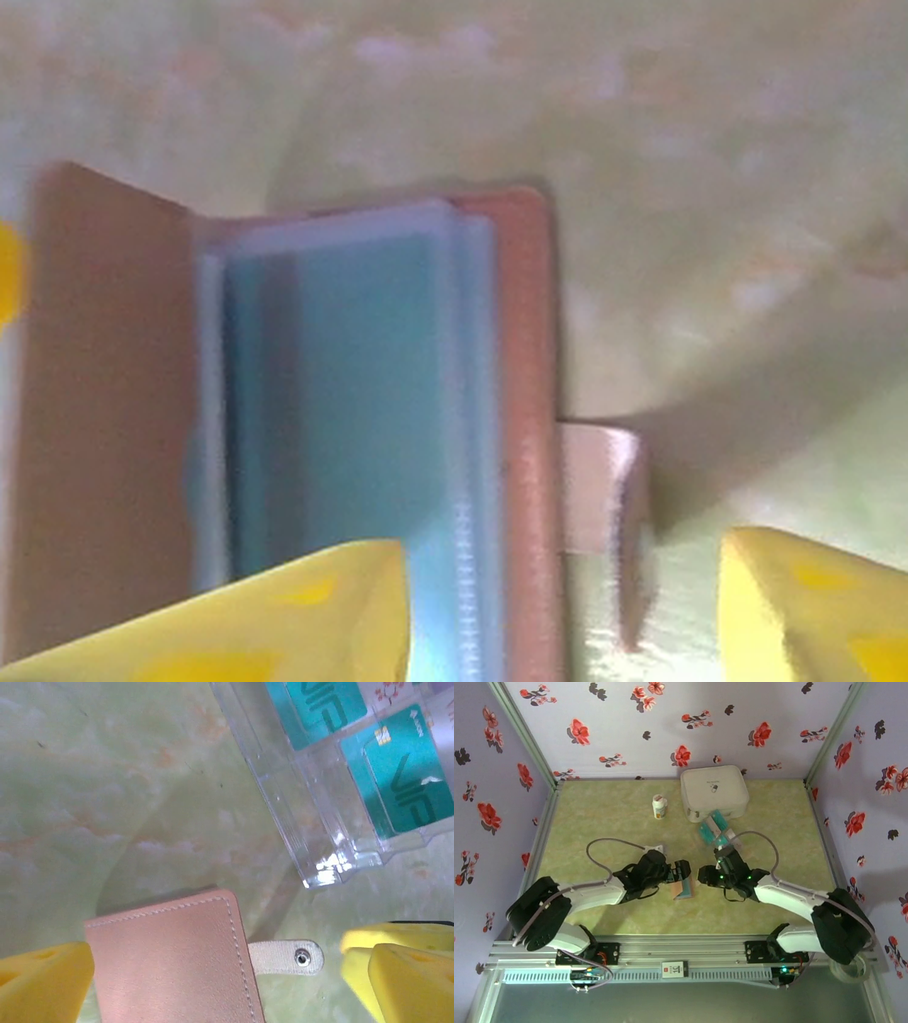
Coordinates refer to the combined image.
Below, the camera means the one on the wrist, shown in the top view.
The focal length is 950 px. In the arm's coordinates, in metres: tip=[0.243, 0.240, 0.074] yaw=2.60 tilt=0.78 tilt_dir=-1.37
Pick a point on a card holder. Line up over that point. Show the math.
Card holder: at (88, 425)
Spot straight below the gripper: (783, 480)
Error right in the image ≈ -0.124 m
Error up in the image ≈ 0.006 m
Image right, in the arm's axes = (cos(yaw), sin(yaw)) = (cos(2.60), sin(2.60)) = (-0.857, 0.516)
Image up, in the arm's axes = (-sin(yaw), cos(yaw)) = (-0.516, -0.857)
Move = error right * image right + error up * image up = -0.124 * (-0.857, 0.516) + 0.006 * (-0.516, -0.857) = (0.103, -0.069) m
New position = tip + move = (0.243, 0.240) + (0.103, -0.069) = (0.346, 0.171) m
Length of the move = sqrt(0.103^2 + (-0.069)^2) = 0.124 m
Lined up before moving (within 0.02 m)? 0.124 >= 0.02, so no
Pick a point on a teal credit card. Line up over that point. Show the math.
Teal credit card: at (338, 406)
Spot straight below the gripper: (783, 480)
Error right in the image ≈ -0.089 m
Error up in the image ≈ 0.008 m
Image right, in the arm's axes = (cos(yaw), sin(yaw)) = (cos(2.60), sin(2.60)) = (-0.857, 0.516)
Image up, in the arm's axes = (-sin(yaw), cos(yaw)) = (-0.516, -0.857)
Move = error right * image right + error up * image up = -0.089 * (-0.857, 0.516) + 0.008 * (-0.516, -0.857) = (0.072, -0.053) m
New position = tip + move = (0.243, 0.240) + (0.072, -0.053) = (0.315, 0.187) m
Length of the move = sqrt(0.072^2 + (-0.053)^2) = 0.089 m
Lined up before moving (within 0.02 m)? 0.089 >= 0.02, so no
